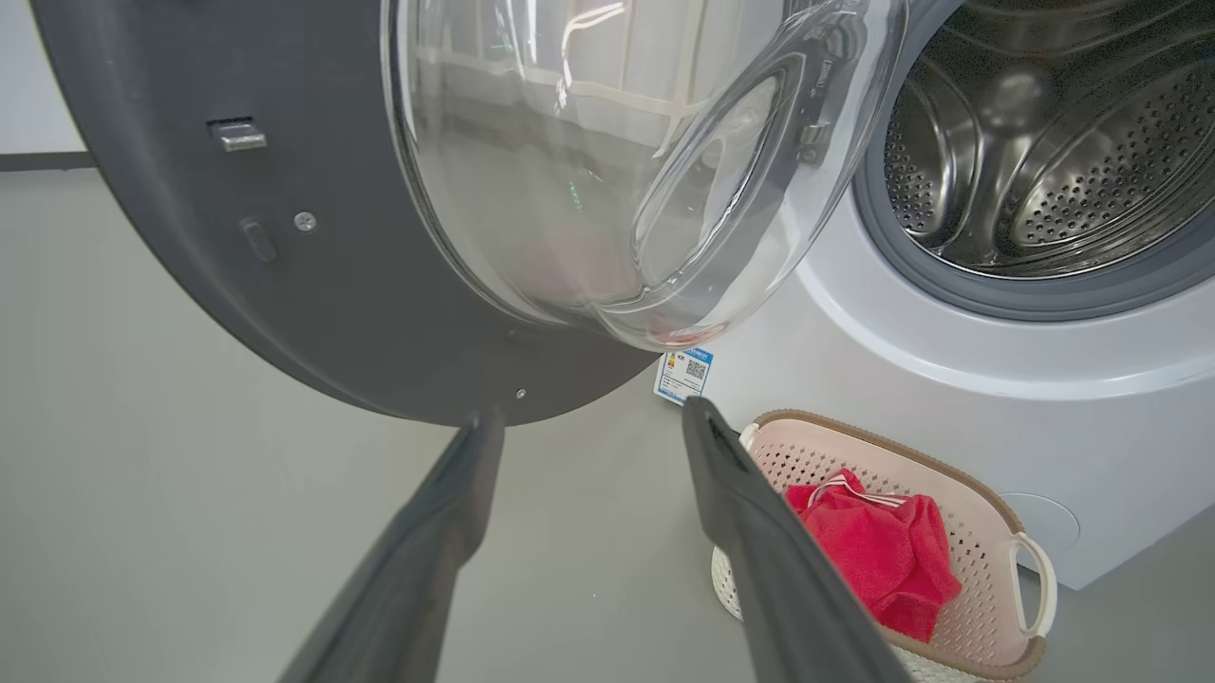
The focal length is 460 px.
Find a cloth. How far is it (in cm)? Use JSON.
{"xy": [879, 534], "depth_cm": 39.4}
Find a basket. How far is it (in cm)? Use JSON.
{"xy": [984, 648], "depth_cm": 38.9}
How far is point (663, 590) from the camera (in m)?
0.476
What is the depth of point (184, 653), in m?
0.384
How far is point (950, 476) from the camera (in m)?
0.471
